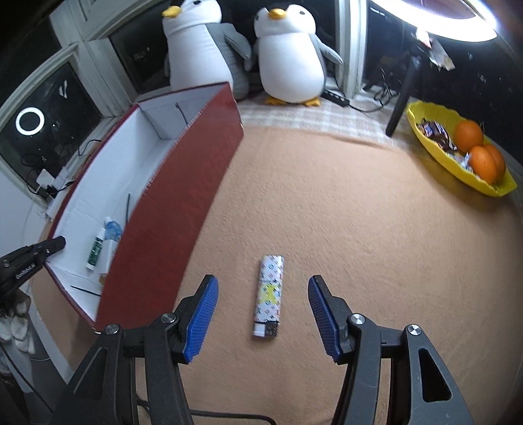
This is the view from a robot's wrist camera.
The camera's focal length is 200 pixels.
Input: Which is the closer of the two, the black lamp stand @ (402, 98) or the patterned lighter @ (270, 291)?
A) the black lamp stand B) the patterned lighter
Output: B
Input: What's the depth of the box @ (183, 196) in this frame?
A) 57 cm B) 99 cm C) 33 cm D) 19 cm
Output: D
Input: narrower than 1 cm, the patterned lighter @ (270, 291)?
A) Yes B) No
Output: B
